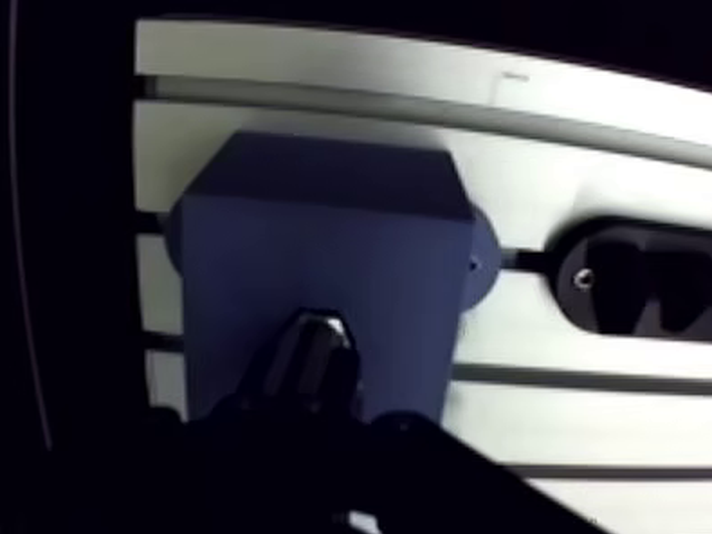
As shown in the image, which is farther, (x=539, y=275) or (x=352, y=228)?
(x=539, y=275)

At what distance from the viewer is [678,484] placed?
294 mm

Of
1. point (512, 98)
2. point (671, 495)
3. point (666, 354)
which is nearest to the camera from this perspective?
point (512, 98)

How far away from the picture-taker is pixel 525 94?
225 mm

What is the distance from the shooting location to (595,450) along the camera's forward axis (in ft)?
0.935

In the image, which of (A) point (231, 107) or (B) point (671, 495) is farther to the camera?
(B) point (671, 495)

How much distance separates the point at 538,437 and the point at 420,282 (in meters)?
0.139

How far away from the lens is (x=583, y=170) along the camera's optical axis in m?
0.235

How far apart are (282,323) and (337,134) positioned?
80mm

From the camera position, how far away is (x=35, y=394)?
284 mm

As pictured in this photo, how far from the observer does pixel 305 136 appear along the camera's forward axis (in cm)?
23.5

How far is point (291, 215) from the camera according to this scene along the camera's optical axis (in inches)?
6.75

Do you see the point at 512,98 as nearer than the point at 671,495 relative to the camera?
Yes

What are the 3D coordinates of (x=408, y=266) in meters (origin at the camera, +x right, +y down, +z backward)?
(0.013, 0.000, -0.176)

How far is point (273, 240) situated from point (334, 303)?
0.023 meters

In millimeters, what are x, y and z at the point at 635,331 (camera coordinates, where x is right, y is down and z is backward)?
(94, 21, -220)

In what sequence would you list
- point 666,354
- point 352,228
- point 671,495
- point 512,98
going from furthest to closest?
point 671,495, point 666,354, point 512,98, point 352,228

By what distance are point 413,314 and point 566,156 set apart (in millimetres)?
93

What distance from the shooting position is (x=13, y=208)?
249mm

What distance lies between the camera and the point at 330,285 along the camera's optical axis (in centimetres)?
17.9

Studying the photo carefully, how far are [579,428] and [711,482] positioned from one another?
0.086 m

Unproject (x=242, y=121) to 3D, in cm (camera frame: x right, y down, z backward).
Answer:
(-4.0, -5.0, -23.3)

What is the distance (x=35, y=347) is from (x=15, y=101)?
0.341 ft
